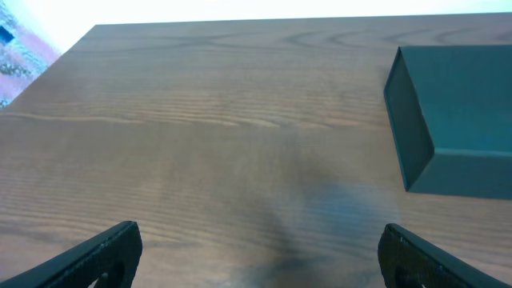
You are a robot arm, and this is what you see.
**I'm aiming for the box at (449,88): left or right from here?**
right

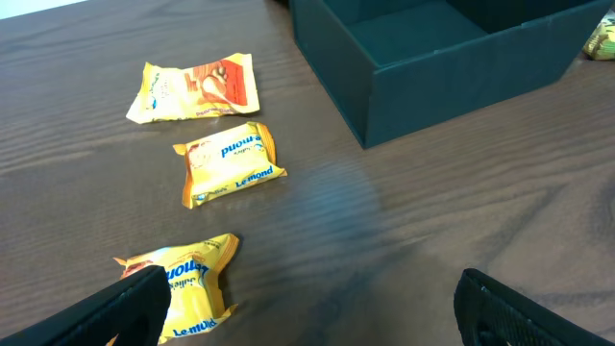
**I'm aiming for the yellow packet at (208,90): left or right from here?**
left

